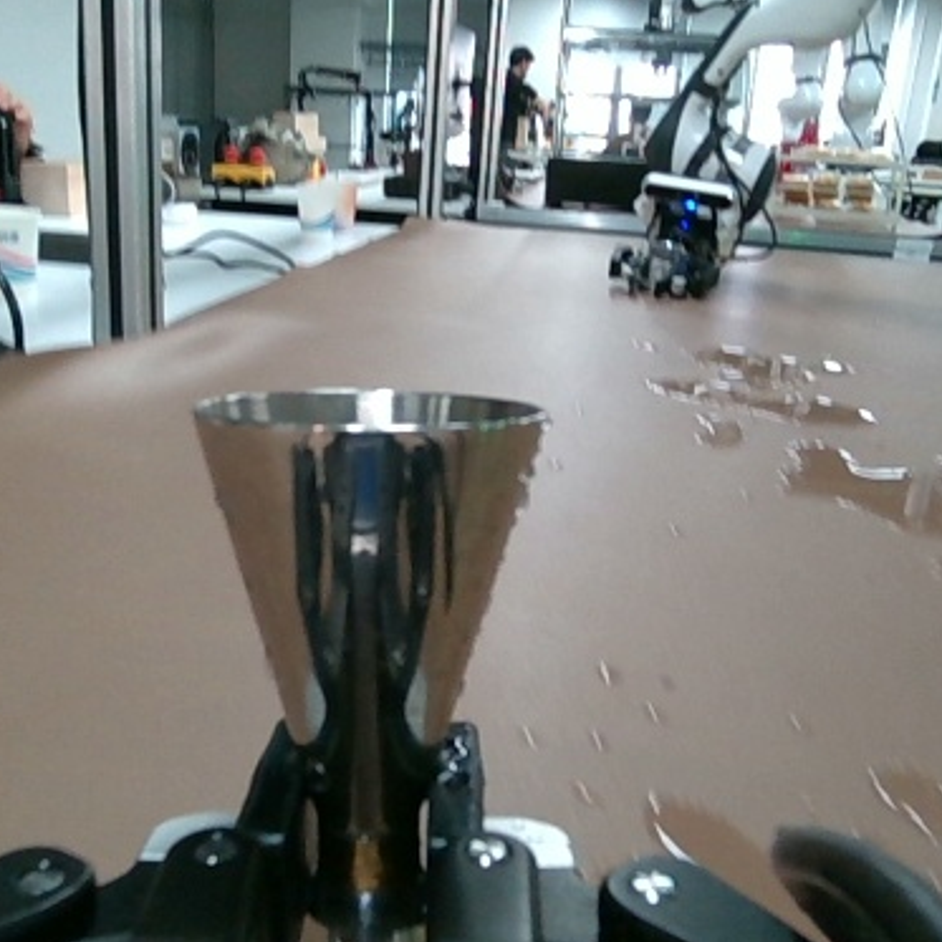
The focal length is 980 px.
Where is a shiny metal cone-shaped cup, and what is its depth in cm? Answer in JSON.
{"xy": [367, 501], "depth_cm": 10.7}
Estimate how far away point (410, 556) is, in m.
0.110
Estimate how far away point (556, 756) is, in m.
0.297
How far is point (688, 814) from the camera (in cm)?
27.4
